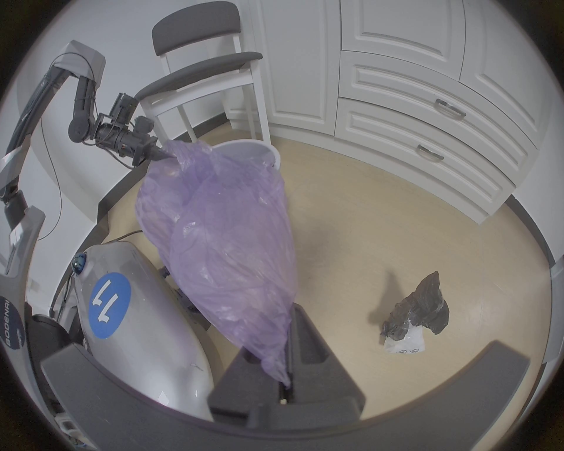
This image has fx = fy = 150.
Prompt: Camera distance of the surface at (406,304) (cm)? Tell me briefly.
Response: The depth of the surface at (406,304) is 21.5cm.

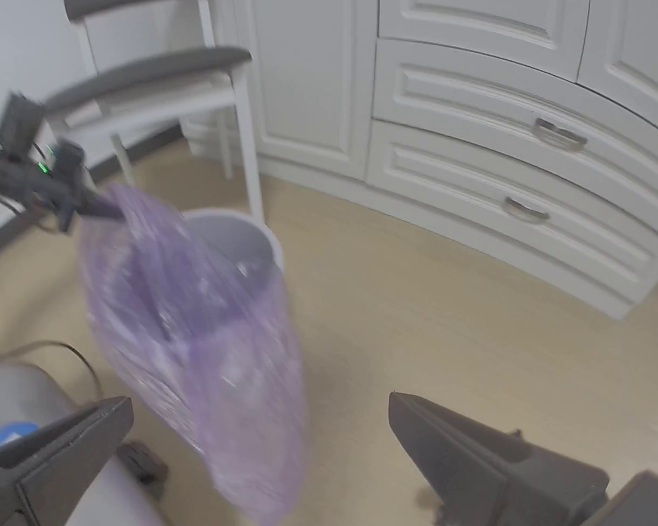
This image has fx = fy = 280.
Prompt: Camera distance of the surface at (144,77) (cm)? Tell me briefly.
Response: The depth of the surface at (144,77) is 31.7cm.

